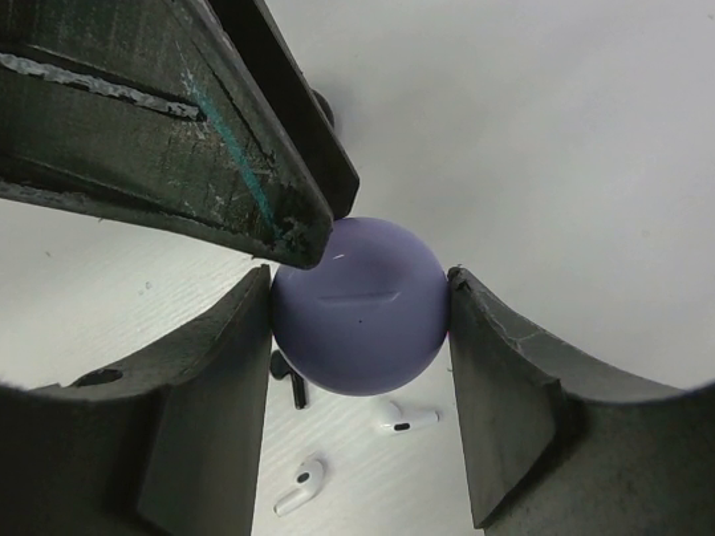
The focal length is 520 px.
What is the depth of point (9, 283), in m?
0.302
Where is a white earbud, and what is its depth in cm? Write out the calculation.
Position in the image: (394, 419)
Endpoints: (378, 415), (426, 425)
Size in the image = √((426 - 378)² + (425 - 415)²) = 49 px
True size ≈ 2.4 cm
Distance from the camera = focal length × true size / size in the image = 520 × 2.4 / 49 = 25.5 cm
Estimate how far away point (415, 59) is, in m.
0.306
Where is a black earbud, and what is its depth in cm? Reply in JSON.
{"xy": [300, 403], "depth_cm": 26.4}
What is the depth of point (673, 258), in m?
0.264
